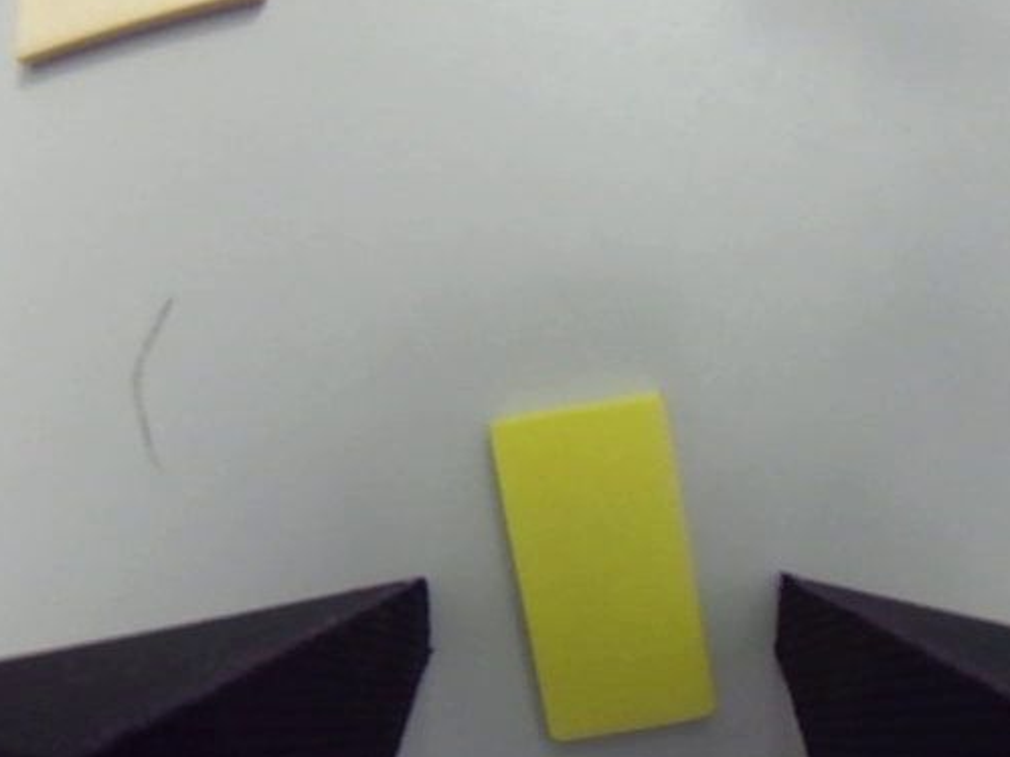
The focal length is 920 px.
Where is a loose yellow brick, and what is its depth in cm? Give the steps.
Position in the image: (598, 563)
Edges: (517, 583), (688, 553)
Size in the image = √((688 − 517)² + (583 − 553)²) = 174 px
Actual size ≈ 2.1 cm
Depth = focal length × actual size ÷ size in the image = 920 × 2.1 ÷ 174 = 11.1 cm
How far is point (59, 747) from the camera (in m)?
0.05
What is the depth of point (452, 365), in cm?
11.4
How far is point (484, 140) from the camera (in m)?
0.11
